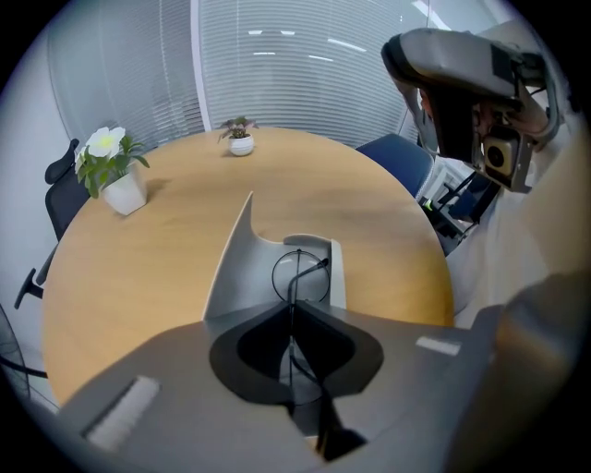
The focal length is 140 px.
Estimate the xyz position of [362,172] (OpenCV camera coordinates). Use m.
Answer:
(0.168, -0.146, 0.293)

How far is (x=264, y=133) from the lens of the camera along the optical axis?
0.456 m

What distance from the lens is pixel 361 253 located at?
15.4cm

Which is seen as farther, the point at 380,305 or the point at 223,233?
the point at 223,233

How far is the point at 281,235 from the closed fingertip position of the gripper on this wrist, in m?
0.076

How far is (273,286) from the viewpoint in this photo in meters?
0.126

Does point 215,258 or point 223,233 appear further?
point 223,233

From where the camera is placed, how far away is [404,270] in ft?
0.464

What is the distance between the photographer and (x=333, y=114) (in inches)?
22.81

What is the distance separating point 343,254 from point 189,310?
16.6 centimetres

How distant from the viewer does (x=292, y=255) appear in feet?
0.472

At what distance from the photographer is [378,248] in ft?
0.525

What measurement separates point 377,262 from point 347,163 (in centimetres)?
27.1

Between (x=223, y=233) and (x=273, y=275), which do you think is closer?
(x=273, y=275)

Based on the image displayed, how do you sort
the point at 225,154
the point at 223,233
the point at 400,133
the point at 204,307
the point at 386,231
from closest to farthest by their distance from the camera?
the point at 204,307
the point at 223,233
the point at 386,231
the point at 225,154
the point at 400,133

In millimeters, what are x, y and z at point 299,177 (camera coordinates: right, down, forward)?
(15, -104, 247)

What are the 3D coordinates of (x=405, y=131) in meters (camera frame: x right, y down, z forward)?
(0.731, -0.654, 0.616)

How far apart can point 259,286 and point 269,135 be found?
512mm

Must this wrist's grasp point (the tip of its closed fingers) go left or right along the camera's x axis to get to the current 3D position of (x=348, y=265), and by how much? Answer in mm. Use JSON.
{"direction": "right", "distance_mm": 54}

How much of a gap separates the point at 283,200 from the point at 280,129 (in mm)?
497

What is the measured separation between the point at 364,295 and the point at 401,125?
108.7 cm

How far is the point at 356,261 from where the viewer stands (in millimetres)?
146

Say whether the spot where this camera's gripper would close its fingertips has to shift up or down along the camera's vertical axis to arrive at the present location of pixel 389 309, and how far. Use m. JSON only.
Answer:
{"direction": "down", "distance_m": 0.023}

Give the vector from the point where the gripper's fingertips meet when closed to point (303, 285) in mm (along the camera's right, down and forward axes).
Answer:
(3, -5, 14)

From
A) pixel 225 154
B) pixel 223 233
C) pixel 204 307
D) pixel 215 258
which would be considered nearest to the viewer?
pixel 204 307

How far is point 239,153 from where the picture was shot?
0.293 m

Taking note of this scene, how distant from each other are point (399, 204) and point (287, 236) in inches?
9.10
